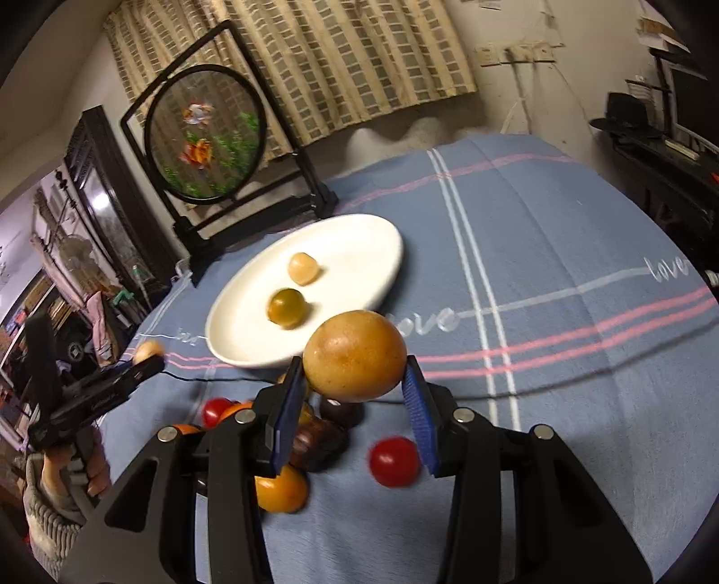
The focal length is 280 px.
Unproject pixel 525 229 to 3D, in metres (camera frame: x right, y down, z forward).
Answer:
(0.173, -0.065, 0.239)

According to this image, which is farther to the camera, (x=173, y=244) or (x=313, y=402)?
(x=173, y=244)

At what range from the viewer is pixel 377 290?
23.2cm

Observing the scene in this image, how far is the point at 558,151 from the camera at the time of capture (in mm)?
354

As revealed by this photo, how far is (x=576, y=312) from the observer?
15.4 cm

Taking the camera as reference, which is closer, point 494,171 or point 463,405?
point 463,405

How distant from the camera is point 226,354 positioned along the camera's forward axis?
0.262 meters

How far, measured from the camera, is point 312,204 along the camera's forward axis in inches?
17.92

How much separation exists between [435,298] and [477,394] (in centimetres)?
10.0

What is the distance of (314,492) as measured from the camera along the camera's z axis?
0.148 metres

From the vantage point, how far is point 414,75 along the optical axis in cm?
66.4

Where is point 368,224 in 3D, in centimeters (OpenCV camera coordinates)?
(1.6, -8.8, 34.7)

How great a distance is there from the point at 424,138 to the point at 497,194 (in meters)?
0.804

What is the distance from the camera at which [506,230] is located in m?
0.252

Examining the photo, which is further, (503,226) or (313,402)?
(503,226)

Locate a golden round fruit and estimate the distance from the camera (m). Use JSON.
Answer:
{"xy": [355, 355], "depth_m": 0.102}

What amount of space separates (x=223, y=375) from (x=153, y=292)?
171.3 centimetres

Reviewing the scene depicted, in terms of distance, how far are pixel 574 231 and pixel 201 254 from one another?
706 mm
